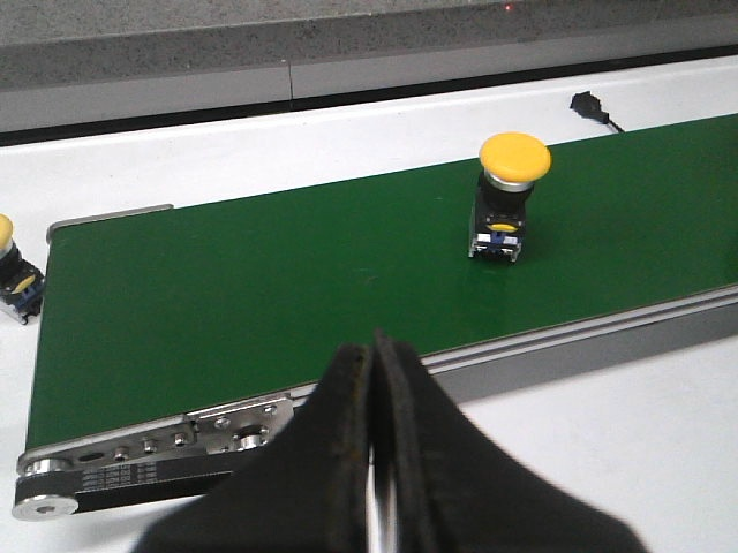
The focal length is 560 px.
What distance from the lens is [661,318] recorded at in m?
0.346

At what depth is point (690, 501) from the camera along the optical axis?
327mm

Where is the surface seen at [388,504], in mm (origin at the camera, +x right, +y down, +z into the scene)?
(3, 44, 99)

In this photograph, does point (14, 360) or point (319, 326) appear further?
point (14, 360)

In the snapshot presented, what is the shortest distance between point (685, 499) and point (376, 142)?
0.366 metres

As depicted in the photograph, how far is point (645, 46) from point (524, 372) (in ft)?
1.455

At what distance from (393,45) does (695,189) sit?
0.941ft

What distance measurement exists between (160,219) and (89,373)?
11.3 centimetres

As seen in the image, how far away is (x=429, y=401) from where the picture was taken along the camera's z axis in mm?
90

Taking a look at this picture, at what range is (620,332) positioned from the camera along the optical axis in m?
0.346

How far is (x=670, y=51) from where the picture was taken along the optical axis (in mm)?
632

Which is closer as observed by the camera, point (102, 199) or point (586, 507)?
point (586, 507)

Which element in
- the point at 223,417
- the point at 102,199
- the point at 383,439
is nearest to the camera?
the point at 383,439

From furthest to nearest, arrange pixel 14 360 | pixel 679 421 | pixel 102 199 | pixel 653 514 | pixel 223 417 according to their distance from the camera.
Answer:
1. pixel 102 199
2. pixel 14 360
3. pixel 679 421
4. pixel 653 514
5. pixel 223 417

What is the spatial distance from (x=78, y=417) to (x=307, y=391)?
0.113 meters

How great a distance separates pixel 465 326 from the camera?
323 mm

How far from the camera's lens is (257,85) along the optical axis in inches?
21.28

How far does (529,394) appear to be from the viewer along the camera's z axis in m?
0.371

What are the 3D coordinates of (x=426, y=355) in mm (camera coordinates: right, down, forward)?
(31, 58, 311)

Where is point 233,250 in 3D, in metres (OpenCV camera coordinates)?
(-0.086, 0.000, 0.358)

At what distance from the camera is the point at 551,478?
0.336 metres

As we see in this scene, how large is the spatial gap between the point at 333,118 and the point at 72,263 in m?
0.289

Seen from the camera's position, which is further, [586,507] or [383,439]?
[383,439]
